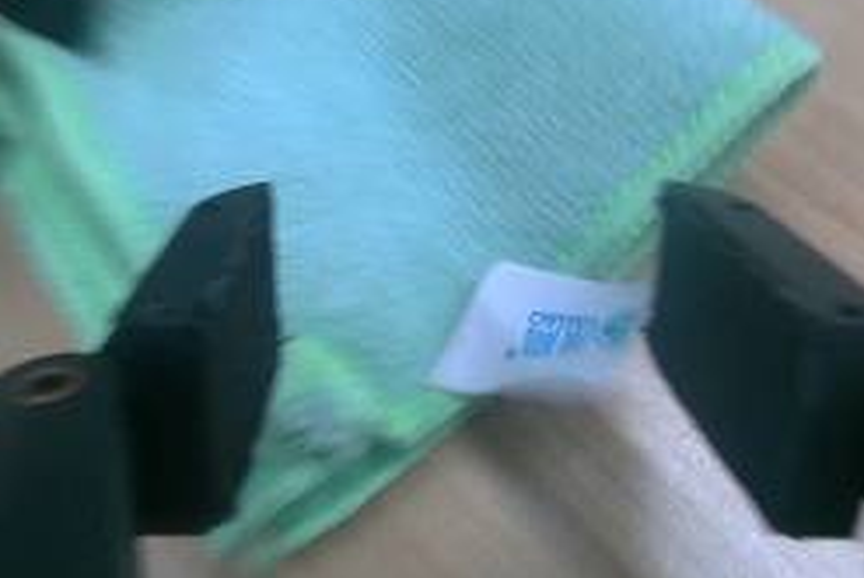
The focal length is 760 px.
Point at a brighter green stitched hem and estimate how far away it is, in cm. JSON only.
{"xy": [704, 152], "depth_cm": 11.6}
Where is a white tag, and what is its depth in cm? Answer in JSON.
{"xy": [547, 327], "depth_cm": 11.1}
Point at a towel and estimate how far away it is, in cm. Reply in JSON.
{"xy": [411, 40], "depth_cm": 15.9}
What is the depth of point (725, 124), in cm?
11.5
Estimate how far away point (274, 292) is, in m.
0.09
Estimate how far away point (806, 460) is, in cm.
7.0
